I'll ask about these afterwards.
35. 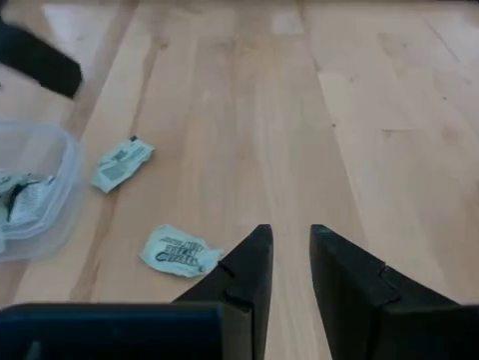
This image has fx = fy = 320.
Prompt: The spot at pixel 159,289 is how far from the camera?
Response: From the lens, the spot at pixel 159,289 is about 207 millimeters away.

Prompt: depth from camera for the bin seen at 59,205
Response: The image puts the bin seen at 59,205 at a depth of 248 millimeters.

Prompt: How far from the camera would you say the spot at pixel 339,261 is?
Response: The image puts the spot at pixel 339,261 at a depth of 76 millimeters.

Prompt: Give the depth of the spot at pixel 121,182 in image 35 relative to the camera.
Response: The spot at pixel 121,182 in image 35 sits 262 millimeters from the camera.

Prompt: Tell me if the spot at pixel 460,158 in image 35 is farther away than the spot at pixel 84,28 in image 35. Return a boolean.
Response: false

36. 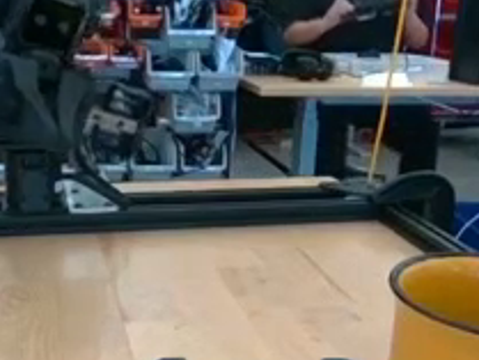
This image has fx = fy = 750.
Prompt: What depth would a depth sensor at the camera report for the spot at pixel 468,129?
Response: The spot at pixel 468,129 lies at roughly 4983 millimeters from the camera.

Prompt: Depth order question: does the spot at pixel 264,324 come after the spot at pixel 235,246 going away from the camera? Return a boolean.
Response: false

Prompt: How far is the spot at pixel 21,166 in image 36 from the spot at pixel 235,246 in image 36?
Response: distance from the spot at pixel 21,166 in image 36 to the spot at pixel 235,246 in image 36 is roughly 217 millimeters

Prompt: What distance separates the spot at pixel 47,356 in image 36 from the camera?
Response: The camera sees the spot at pixel 47,356 in image 36 at a depth of 475 millimeters.

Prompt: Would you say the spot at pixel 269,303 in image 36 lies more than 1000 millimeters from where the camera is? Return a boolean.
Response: false

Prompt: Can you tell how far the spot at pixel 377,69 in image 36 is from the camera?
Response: The camera sees the spot at pixel 377,69 in image 36 at a depth of 2913 millimeters.

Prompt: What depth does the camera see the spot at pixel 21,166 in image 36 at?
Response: Along the camera's viewing axis, the spot at pixel 21,166 in image 36 is 698 millimeters out.

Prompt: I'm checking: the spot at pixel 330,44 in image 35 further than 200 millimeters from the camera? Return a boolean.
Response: true

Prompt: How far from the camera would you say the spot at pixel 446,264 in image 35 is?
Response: From where the picture was taken, the spot at pixel 446,264 in image 35 is about 213 millimeters away.

